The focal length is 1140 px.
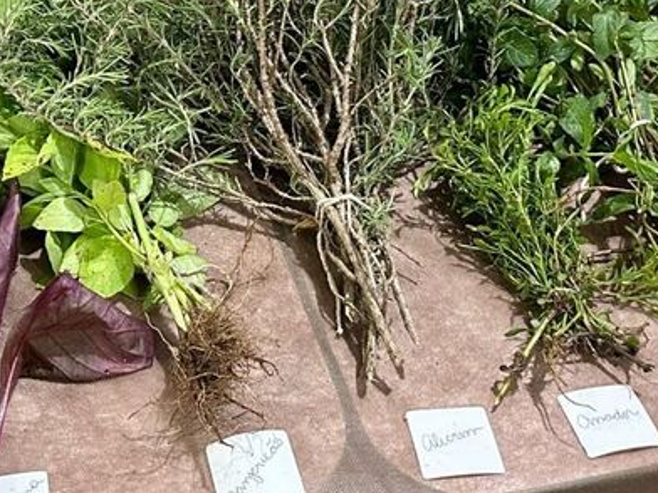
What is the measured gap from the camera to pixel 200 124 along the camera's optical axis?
95cm

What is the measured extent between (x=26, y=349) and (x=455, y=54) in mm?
452

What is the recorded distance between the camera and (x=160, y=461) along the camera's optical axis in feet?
2.72

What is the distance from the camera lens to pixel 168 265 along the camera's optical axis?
865mm

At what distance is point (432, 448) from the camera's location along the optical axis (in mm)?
860

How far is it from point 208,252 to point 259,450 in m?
0.20

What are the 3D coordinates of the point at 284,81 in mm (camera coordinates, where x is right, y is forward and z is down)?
(-35, 894, -131)

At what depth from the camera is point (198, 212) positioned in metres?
0.94

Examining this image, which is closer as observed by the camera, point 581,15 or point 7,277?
point 7,277

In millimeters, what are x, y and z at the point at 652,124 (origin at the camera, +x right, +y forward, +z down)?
(273, 973, -104)

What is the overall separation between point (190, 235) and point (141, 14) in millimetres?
195

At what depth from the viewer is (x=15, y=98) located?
2.89 feet

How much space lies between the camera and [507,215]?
0.92m

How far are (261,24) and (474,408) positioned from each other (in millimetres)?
339

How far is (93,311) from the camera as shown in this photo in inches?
32.3

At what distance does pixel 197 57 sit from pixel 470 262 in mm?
289

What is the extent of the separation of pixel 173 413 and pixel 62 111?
0.24 meters

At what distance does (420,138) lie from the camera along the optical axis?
0.99 m

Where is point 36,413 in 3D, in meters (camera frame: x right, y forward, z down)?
(-0.22, 0.84, 0.12)
